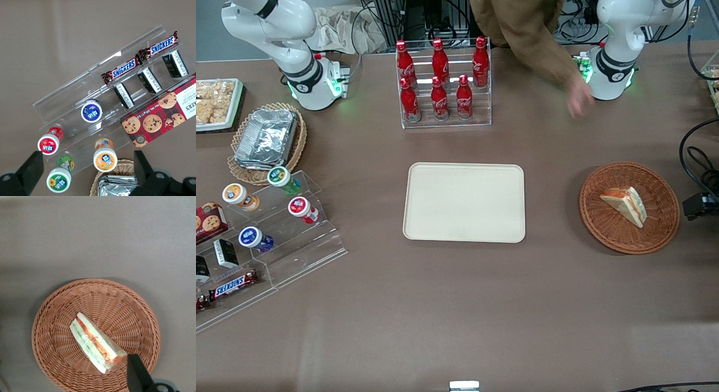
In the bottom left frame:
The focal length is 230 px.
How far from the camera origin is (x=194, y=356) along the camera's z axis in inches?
22.67

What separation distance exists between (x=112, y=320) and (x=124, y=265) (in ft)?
0.443

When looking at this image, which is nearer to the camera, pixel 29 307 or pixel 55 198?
pixel 55 198

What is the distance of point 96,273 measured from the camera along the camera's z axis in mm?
540

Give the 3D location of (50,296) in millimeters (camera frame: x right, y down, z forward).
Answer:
(-106, 5, 505)

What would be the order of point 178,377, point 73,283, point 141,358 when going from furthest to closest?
point 178,377 → point 141,358 → point 73,283

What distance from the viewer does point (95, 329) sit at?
0.506 meters

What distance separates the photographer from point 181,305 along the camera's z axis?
547mm

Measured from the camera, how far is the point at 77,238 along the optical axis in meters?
0.523

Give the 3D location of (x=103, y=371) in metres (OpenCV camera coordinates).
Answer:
(0.010, 0.156, 0.472)

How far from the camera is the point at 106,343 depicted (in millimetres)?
479

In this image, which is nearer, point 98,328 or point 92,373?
point 98,328

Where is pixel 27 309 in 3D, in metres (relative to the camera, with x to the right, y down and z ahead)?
(-0.178, 0.038, 0.571)

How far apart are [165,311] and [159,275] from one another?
0.088 metres

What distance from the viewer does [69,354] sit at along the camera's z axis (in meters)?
0.580

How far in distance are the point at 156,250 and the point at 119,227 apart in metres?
0.100

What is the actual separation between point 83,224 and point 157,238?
171 mm

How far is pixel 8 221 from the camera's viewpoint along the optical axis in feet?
1.714

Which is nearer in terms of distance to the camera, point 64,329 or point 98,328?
point 98,328

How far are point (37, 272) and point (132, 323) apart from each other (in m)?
0.259

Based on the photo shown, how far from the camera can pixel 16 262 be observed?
0.544 m

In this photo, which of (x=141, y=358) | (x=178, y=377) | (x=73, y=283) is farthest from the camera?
(x=178, y=377)

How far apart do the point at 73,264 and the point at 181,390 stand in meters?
0.421
